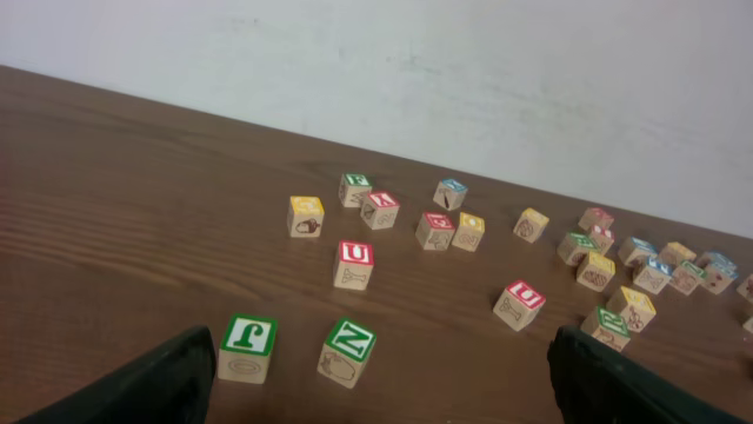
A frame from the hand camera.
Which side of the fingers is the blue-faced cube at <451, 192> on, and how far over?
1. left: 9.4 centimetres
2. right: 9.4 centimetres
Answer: 2. right: 9.4 centimetres
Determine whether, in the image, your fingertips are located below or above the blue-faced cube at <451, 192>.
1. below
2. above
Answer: 1. below
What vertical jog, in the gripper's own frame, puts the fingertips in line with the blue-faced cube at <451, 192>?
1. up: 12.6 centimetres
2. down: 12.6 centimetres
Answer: 2. down: 12.6 centimetres
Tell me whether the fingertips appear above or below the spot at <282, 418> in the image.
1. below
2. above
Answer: 2. above
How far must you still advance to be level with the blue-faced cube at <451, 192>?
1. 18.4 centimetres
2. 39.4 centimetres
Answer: 2. 39.4 centimetres
